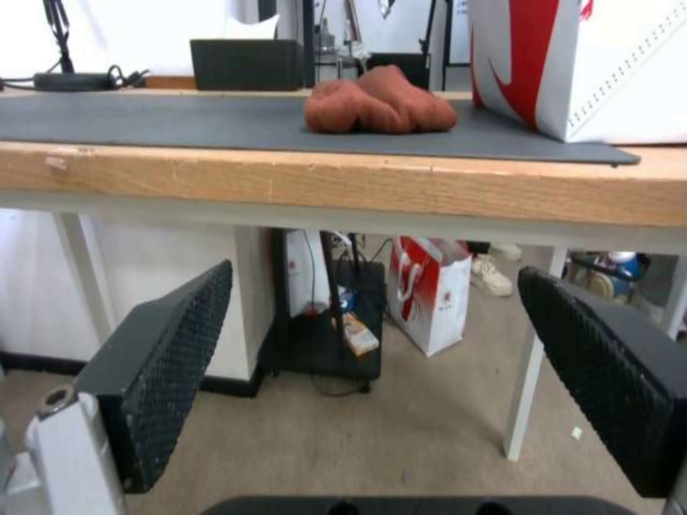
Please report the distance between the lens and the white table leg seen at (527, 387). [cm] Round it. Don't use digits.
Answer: ninety-five centimetres
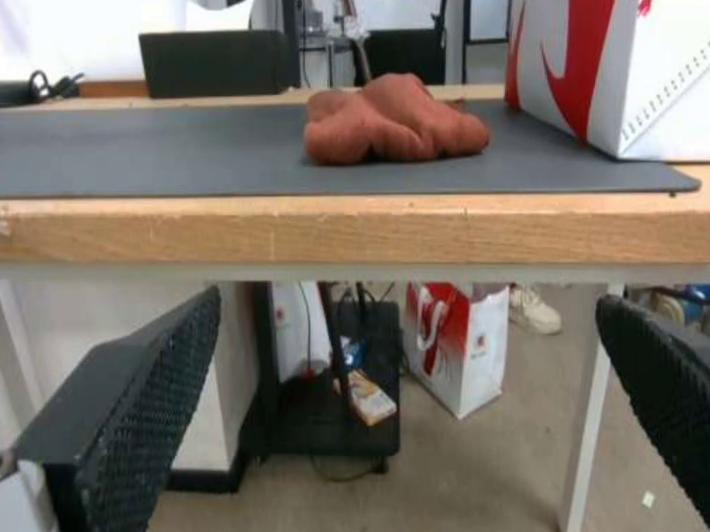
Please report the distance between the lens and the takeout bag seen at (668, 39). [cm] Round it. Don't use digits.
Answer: twenty-eight centimetres
